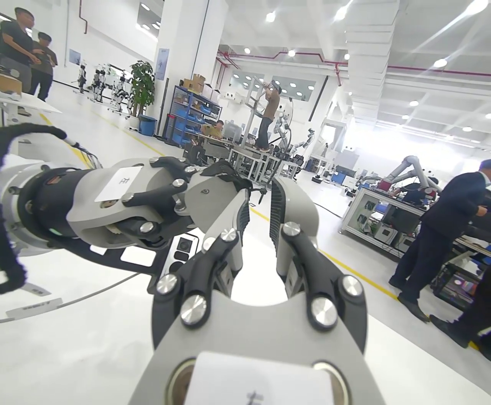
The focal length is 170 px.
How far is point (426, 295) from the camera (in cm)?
214.3
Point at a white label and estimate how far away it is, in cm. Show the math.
Pixel: (222, 379)
Edges: (191, 378), (329, 378)
Span in the image = 329 - 191 = 138 px
Actual span: about 3.4 cm
Depth = focal length * actual span / span in the image = 170 * 3.4 / 138 = 4.2 cm
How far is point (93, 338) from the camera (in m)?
0.268
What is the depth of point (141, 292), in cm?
36.1
